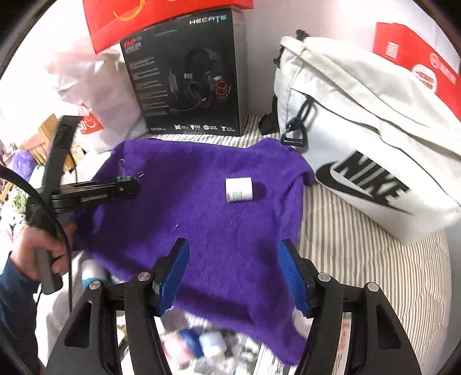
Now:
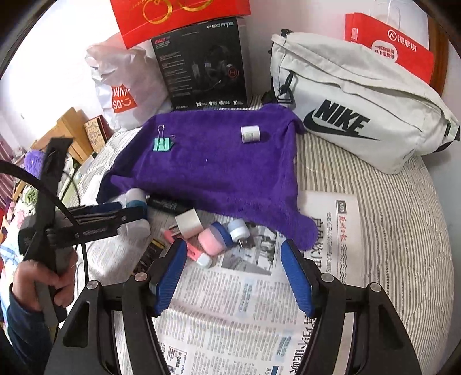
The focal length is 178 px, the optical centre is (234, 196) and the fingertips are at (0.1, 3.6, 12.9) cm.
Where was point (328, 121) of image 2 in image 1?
[352, 180]
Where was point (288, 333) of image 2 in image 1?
out of view
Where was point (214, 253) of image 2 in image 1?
[183, 362]
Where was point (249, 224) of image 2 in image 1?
[227, 332]
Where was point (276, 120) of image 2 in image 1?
[277, 168]
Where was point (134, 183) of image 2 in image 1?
[92, 242]
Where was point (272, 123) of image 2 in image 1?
[272, 172]
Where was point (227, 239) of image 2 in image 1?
[198, 352]
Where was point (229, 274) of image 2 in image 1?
out of view
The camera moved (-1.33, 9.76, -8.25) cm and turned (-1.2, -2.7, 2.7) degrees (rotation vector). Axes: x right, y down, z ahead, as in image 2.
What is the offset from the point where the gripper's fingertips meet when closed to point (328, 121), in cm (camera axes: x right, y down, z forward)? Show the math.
Same point in image 1: (352, 180)
Lens distortion: too large to triangulate
Depth by eye ≈ 25.2 cm
Right of the camera ≈ 16.0 cm
Down from the camera ≈ -12.8 cm
From the fingertips = (right, down, depth) - fingertips = (16.0, -12.8, 25.2) - (0.1, 3.6, 12.9) = (15.9, -16.4, 12.3) cm
Would closing now pinch that exact spot? no
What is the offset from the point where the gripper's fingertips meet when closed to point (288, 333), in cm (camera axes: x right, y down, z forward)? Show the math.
Same point in image 1: out of view, so can't triangulate
Depth by eye ≈ 13.6 cm
Right of the camera ≈ 5.5 cm
Down from the camera ≈ 14.1 cm
From the fingertips = (right, down, depth) - fingertips = (5.5, 14.1, 13.6) - (0.1, 3.6, 12.9) = (5.4, 10.5, 0.7) cm
Would closing now pinch that exact spot? no
